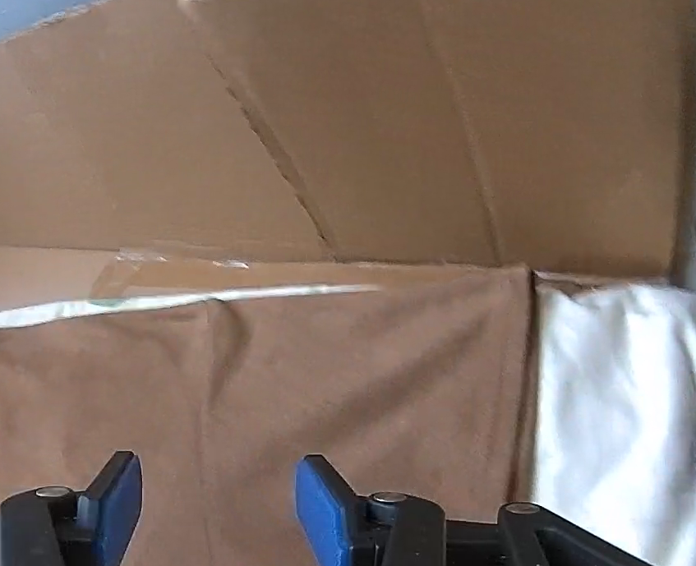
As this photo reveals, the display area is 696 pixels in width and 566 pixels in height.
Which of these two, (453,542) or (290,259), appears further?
(290,259)

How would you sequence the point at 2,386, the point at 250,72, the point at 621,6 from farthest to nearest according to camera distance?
1. the point at 2,386
2. the point at 250,72
3. the point at 621,6

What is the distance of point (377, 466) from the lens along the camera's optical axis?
0.30 meters

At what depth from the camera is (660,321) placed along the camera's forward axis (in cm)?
30.3

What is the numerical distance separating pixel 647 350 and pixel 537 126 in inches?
5.01

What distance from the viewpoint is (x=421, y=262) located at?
1.350ft

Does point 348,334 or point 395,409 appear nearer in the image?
point 395,409

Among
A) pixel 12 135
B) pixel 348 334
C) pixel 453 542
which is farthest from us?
pixel 12 135

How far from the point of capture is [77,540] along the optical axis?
8.1 cm

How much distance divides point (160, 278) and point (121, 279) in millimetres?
46

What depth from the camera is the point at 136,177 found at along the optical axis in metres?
0.45

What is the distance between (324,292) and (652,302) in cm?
20.6

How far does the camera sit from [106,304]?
46.2 cm

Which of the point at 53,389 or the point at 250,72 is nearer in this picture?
the point at 250,72

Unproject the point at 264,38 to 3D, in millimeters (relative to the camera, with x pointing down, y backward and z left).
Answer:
(-122, -286, 38)

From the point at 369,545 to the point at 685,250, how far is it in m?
0.30

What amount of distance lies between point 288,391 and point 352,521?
0.25m

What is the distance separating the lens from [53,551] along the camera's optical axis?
0.07 m

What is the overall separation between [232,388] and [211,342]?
0.138ft

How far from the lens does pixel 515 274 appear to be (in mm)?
332

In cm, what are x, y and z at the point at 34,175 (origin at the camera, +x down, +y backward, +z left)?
(-10.4, -50.7, 28.5)

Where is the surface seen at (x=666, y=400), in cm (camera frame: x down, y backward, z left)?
(5.5, -27.3, -16.3)

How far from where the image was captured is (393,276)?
41.1 cm
